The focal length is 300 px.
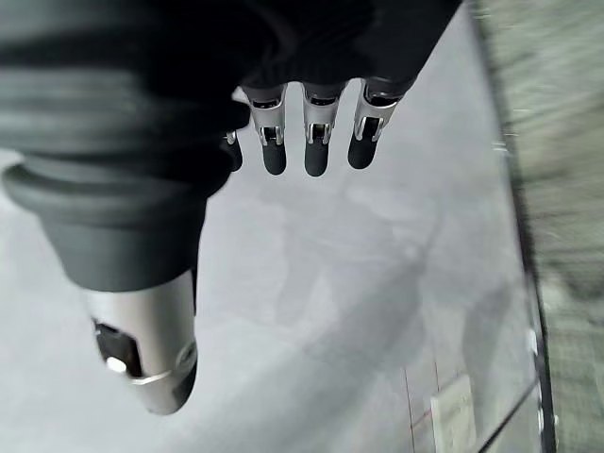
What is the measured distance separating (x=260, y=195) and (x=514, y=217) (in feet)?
1.825

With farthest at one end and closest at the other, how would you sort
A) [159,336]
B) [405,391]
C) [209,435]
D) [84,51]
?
1. [405,391]
2. [209,435]
3. [159,336]
4. [84,51]

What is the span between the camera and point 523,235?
22.49 inches

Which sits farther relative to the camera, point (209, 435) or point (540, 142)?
point (540, 142)

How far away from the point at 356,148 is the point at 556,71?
0.606 meters

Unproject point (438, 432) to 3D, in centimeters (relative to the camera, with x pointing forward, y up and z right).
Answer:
(37.7, -24.5, 19.3)

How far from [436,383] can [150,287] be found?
41.9cm

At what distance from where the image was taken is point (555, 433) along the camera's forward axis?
1.903 ft

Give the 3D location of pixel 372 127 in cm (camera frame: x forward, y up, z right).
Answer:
(13.8, 5.3, 4.0)

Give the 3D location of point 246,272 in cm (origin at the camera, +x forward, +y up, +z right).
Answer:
(22.5, -2.4, -3.1)

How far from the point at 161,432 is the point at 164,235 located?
0.587 feet

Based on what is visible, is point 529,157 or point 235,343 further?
point 529,157

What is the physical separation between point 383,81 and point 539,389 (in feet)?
2.508

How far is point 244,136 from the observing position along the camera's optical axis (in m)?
0.231

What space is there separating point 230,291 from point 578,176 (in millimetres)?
631

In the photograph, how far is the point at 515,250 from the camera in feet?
1.825

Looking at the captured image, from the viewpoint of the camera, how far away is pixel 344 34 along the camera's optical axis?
2.79 inches

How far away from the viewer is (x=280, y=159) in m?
0.161

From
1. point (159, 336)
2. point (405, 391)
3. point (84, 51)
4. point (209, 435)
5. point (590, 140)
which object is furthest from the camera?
point (590, 140)

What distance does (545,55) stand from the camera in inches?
19.98

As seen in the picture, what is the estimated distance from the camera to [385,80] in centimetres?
9.8

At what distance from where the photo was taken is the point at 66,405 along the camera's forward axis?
0.158 metres

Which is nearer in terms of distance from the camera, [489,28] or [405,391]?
[405,391]
